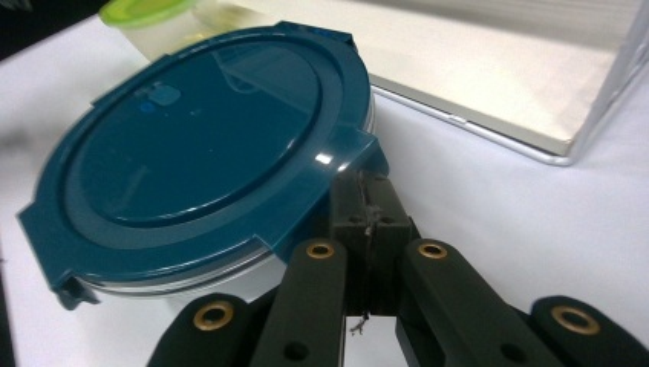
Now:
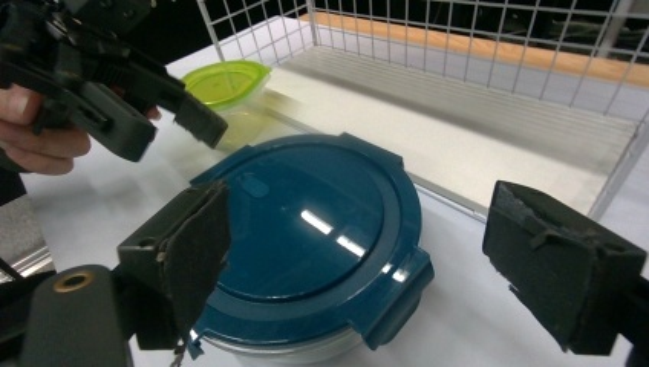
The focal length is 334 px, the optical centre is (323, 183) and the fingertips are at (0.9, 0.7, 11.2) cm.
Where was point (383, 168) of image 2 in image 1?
[326, 51]
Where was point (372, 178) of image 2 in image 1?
[310, 62]
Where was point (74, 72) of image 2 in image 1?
out of view
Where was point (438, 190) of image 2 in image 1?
[409, 92]
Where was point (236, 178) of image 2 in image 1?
[144, 90]
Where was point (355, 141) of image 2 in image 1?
[294, 27]
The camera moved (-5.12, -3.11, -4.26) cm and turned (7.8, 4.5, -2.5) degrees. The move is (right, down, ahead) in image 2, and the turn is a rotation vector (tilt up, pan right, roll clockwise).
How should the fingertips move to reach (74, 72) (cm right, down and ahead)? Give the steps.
Match in image 1: out of view, so can't triangulate
Depth ≈ 18.2 cm
Right of the camera ≈ -13.8 cm
Down from the camera ≈ -6.1 cm
Offset = (right, down, depth) − fingertips = (-13.8, -6.1, 18.2) − (0.9, 0.7, 11.2) = (-14.7, -6.8, 7.0) cm
Between the fingers? no
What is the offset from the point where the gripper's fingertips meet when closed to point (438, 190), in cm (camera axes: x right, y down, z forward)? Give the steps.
Match in image 1: (409, 92)
Lens distortion: small
Corrected for the turn = (409, 92) rotated by (-7.8, -4.5, 2.5) degrees = (382, 144)
Disparity in x = 382 − 438 = -56 px
Pixels from centre = 382 − 323 = 59 px
Depth = (focal length × move right − pixels from centre × move ahead) / disparity = (334 × (-5.12) − 59 × (-4.26)) / (-56) = (-1710.08 − (-251.34)) / (-56) = -1458.74 / (-56) = 26.0 cm
Right of the camera = (x − centre x) × depth / focal length = (438 − 323) × 26.0 / 334 = 9.0 cm
Down from the camera = (y − centre y) × depth / focal length = (190 − 183) × 26.0 / 334 = 0.5 cm
Offset = (right, down, depth) − fingertips = (9.0, 0.5, 26.0) − (0.9, 0.7, 11.2) = (8.1, -0.2, 14.8) cm
Between the fingers? no
